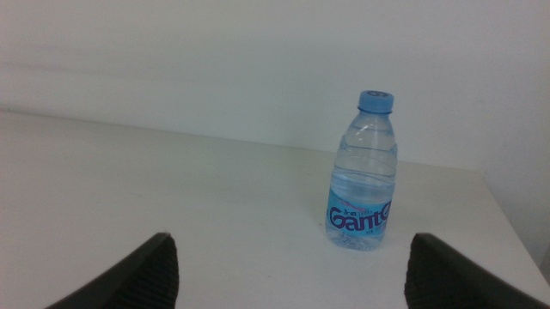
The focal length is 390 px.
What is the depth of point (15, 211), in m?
0.442
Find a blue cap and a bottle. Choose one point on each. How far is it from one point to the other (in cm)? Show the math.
Blue cap: at (375, 99), depth ≈ 35.0 cm
Bottle: at (365, 162), depth ≈ 37.2 cm
Gap across the image ≈ 5.7 cm
Depth gap = 37.2 - 35.0 = 2.2 cm
Straight-line distance = √(gap across the image² + depth gap²) = √(5.7² + 2.2²) = 6.1 cm
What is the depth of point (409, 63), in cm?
57.7
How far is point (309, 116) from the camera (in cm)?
64.2
